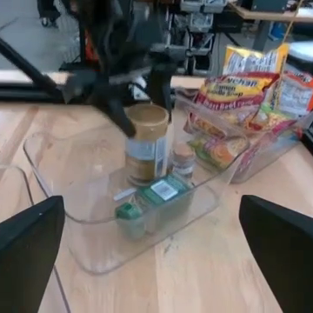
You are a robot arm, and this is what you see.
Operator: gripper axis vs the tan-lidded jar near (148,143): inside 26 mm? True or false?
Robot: false
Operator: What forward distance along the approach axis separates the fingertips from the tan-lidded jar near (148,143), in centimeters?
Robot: 25.2 cm
